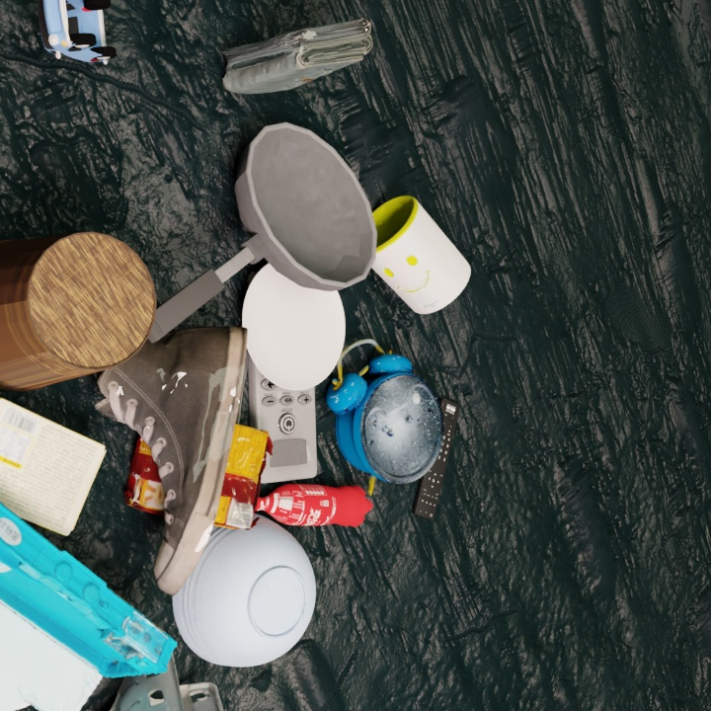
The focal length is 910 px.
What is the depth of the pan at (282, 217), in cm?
84.2
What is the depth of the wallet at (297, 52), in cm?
87.6
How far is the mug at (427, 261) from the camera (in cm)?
98.5
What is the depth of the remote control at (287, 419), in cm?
92.7
